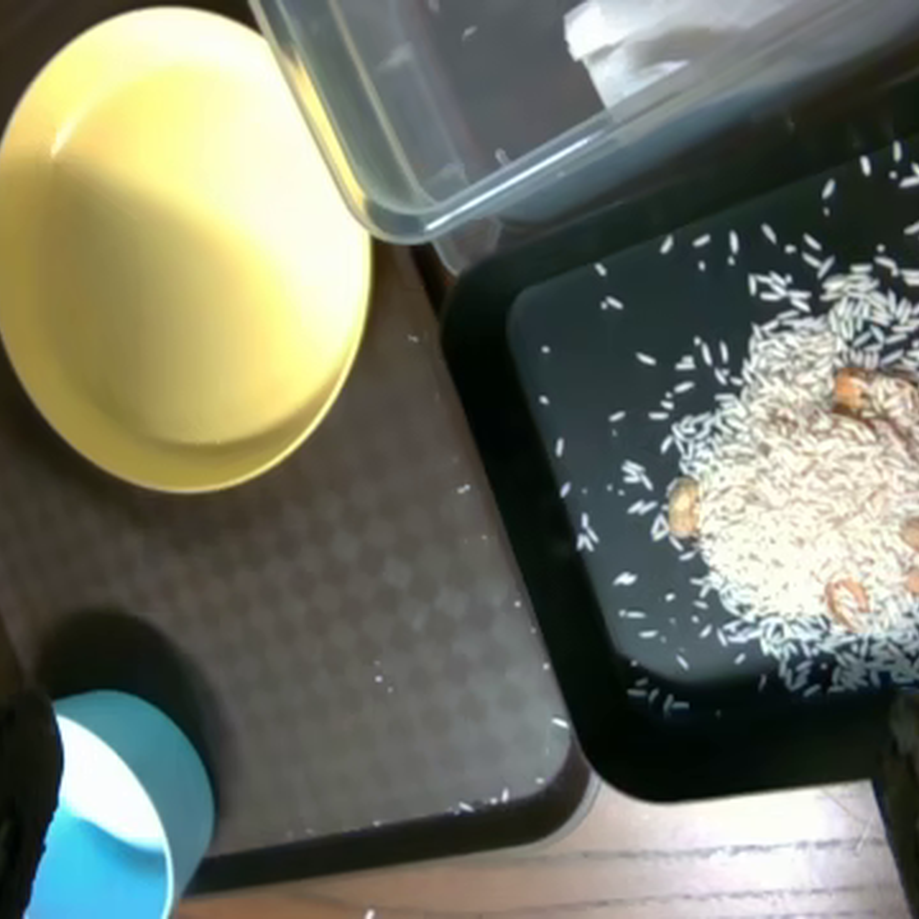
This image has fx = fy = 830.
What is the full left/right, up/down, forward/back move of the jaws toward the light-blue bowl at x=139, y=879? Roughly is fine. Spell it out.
left: six inches, down: eleven inches, forward: eight inches
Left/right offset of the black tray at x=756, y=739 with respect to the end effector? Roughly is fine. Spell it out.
right: four inches
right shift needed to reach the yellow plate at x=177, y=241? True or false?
false
